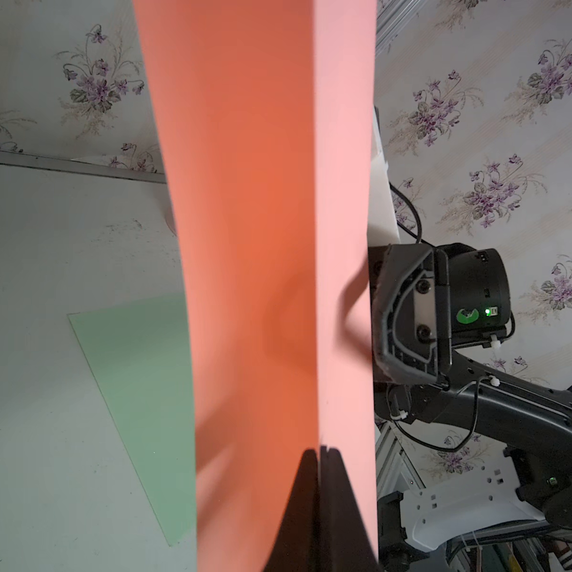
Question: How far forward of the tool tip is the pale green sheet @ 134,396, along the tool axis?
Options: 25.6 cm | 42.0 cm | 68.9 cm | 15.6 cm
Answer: 25.6 cm

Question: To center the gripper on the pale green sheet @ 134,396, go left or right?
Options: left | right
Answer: left

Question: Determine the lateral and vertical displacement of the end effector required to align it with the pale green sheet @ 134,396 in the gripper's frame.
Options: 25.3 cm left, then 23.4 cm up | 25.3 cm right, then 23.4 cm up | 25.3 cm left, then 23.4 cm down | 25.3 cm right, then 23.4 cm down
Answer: 25.3 cm left, then 23.4 cm down

